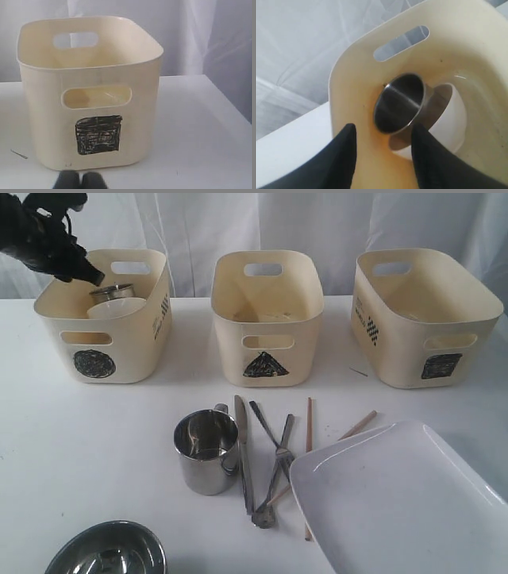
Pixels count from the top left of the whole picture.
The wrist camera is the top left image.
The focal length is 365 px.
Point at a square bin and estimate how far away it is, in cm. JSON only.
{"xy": [89, 83], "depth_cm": 38.1}
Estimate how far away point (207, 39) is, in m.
0.765
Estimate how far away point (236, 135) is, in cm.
52.0
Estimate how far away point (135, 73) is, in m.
0.385
